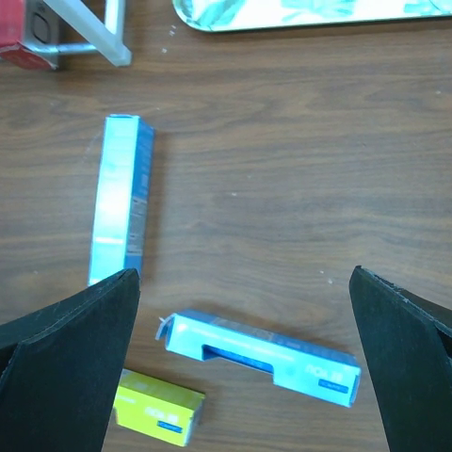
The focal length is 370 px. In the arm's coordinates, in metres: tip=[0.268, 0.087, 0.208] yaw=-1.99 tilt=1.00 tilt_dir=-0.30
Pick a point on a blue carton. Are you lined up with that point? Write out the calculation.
Blue carton: pixel (321, 372)
Going straight down, the gripper lands at: (283, 275)
Offset right in the image ≈ 0.033 m
Offset up in the image ≈ -0.077 m
Image right, in the arm's axes = (cos(yaw), sin(yaw)) = (cos(-1.99), sin(-1.99)) = (-0.407, -0.913)
Image up, in the arm's axes = (-sin(yaw), cos(yaw)) = (0.913, -0.407)
Move = offset right · image right + offset up · image up = 0.033 · (-0.407, -0.913) + (-0.077) · (0.913, -0.407) = (-0.084, 0.001) m
Goal = tip + move = (0.268, 0.087) + (-0.084, 0.001) = (0.184, 0.088) m
Distance to move = √((-0.084)² + 0.001²) = 0.084 m
Lined up (within 0.02 m)? 0.084 ≥ 0.02, so no
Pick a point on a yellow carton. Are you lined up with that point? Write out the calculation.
Yellow carton: pixel (158, 409)
Going straight down, the gripper lands at: (283, 275)
Offset right in the image ≈ -0.104 m
Offset up in the image ≈ -0.114 m
Image right, in the arm's axes = (cos(yaw), sin(yaw)) = (cos(-1.99), sin(-1.99)) = (-0.407, -0.913)
Image up, in the arm's axes = (-sin(yaw), cos(yaw)) = (0.913, -0.407)
Move = offset right · image right + offset up · image up = -0.104 · (-0.407, -0.913) + (-0.114) · (0.913, -0.407) = (-0.062, 0.141) m
Goal = tip + move = (0.268, 0.087) + (-0.062, 0.141) = (0.206, 0.228) m
Distance to move = √((-0.062)² + 0.141²) = 0.154 m
Lined up (within 0.02 m)? 0.154 ≥ 0.02, so no
